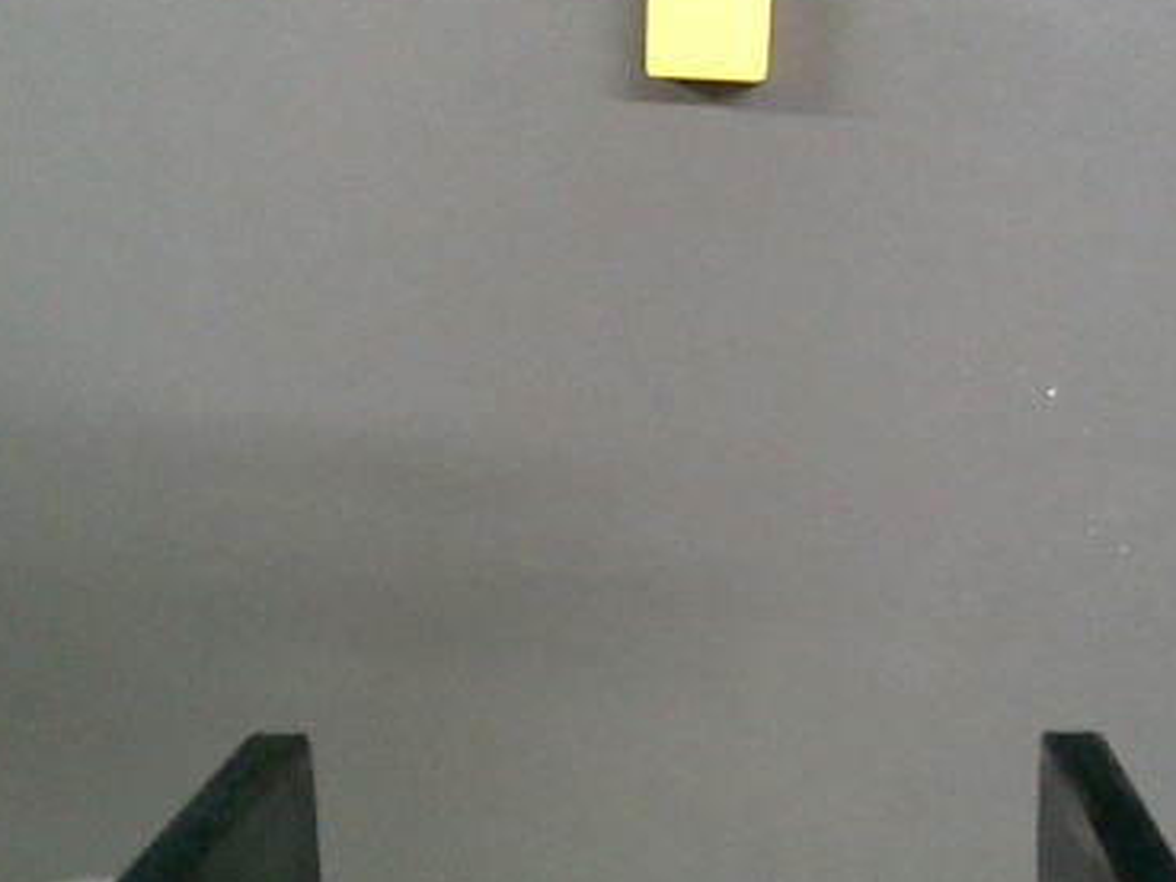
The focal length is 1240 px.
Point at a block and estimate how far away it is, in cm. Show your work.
Position in the image: (704, 20)
Endpoints: (645, 19), (776, 24)
Size in pixels = √((776 - 645)² + (24 - 19)²) = 131 px
Real size ≈ 5.4 cm
Depth = focal length · real size / size in pixels = 1240 · 5.4 / 131 = 51.1 cm
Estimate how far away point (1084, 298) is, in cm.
57.5
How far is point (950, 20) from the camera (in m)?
0.555
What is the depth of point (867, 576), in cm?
60.7
